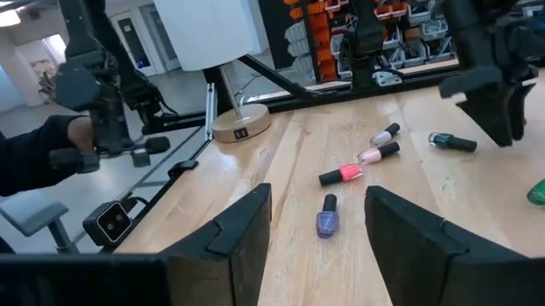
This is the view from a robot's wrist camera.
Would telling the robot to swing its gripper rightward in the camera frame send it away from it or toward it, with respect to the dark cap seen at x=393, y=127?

toward it

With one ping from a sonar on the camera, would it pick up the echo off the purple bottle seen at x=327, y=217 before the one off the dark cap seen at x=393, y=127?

yes

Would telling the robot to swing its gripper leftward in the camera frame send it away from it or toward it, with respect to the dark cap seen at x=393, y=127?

away from it

